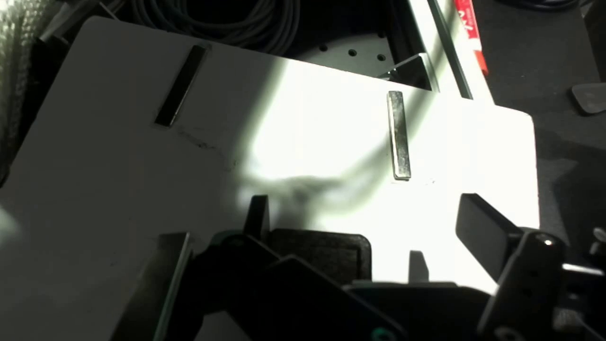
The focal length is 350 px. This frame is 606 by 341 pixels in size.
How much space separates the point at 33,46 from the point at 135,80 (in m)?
0.076

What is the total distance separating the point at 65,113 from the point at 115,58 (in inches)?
1.79

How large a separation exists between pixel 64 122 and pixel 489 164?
253 millimetres

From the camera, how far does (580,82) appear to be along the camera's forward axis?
0.321 m

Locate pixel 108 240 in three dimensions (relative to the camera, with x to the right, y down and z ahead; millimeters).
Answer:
(-100, 36, 179)

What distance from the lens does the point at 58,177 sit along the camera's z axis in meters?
0.188

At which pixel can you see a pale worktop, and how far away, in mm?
(312, 128), 213 mm

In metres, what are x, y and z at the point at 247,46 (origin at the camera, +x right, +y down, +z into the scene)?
(-0.044, -0.101, 0.282)

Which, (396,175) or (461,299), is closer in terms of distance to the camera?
(461,299)

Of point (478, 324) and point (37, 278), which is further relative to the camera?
point (37, 278)

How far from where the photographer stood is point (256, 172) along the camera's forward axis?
0.200m

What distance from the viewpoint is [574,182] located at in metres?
0.281

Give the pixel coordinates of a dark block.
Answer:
[326,256]

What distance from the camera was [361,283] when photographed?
100mm

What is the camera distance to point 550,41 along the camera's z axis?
1.105 feet

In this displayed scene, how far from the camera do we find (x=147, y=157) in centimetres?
19.7

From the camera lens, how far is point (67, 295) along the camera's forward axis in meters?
0.168

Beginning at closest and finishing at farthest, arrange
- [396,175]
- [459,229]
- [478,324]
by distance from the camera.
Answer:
[478,324], [459,229], [396,175]

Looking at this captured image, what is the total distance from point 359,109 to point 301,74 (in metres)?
0.044
